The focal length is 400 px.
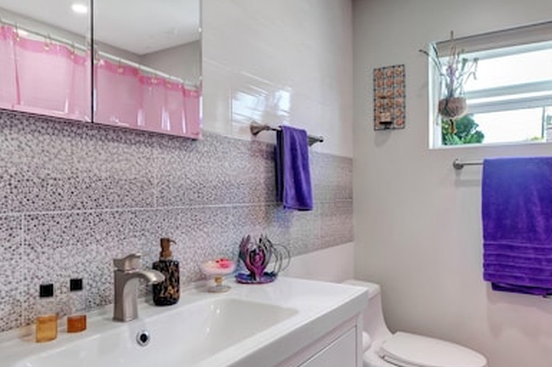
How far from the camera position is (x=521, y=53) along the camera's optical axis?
2140mm

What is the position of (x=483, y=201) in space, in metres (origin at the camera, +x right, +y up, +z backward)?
(1.06, -0.09, -2.00)

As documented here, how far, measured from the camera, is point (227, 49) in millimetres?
1547

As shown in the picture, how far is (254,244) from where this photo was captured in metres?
1.58

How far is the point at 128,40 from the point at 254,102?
0.60m

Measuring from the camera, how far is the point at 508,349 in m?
2.00

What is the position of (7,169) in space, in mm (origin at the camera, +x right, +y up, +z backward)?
(-585, 29, -913)

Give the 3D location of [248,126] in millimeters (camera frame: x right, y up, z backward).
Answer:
(-106, 228, -1638)

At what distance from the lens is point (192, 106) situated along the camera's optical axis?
1.36 meters

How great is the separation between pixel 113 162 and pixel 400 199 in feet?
5.49

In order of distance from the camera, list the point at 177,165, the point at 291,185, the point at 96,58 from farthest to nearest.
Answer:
the point at 291,185, the point at 177,165, the point at 96,58

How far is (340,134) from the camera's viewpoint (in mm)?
2358

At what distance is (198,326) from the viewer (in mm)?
1170

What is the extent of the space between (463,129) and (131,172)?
1.86 metres

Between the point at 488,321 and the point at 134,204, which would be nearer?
the point at 134,204

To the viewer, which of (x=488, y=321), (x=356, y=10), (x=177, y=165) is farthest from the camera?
(x=356, y=10)

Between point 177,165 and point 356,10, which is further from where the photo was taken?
point 356,10

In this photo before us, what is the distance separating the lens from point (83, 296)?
1061mm

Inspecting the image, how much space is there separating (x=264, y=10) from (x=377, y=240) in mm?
1424

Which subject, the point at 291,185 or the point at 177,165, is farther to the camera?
the point at 291,185

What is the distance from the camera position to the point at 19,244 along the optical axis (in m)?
0.93

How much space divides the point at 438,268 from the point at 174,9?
183cm

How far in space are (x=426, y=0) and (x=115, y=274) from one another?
2169mm
